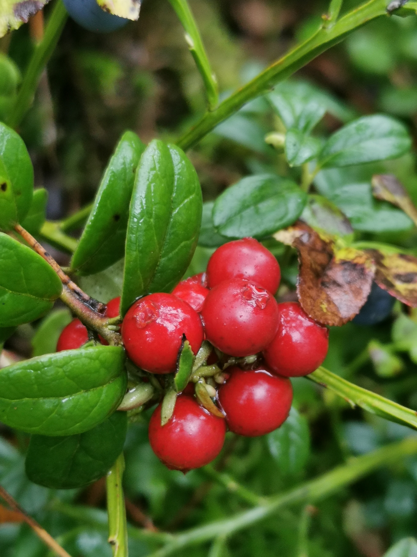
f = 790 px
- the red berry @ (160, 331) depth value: 7.2 cm
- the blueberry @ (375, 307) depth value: 10.6 cm
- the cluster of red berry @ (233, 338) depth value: 7.3 cm
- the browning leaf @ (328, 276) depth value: 8.9 cm
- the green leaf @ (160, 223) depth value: 7.7 cm
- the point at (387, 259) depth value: 9.8 cm
